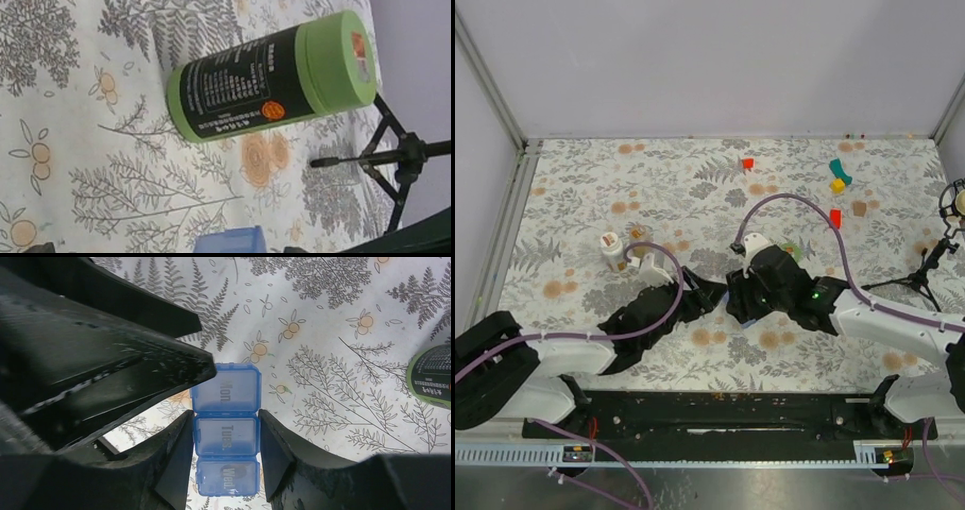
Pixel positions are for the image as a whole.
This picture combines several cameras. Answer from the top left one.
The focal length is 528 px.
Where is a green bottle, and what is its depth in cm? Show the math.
Pixel: (269, 78)
Opposite edges: (260, 38), (282, 125)
Apparent size = √((282 − 260)² + (125 − 38)²) = 90 px
True size ≈ 4.7 cm
Depth = focal length × true size ÷ apparent size = 528 × 4.7 ÷ 90 = 27.6 cm
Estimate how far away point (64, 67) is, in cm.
24.9
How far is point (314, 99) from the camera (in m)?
0.26
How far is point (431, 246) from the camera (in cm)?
17.2
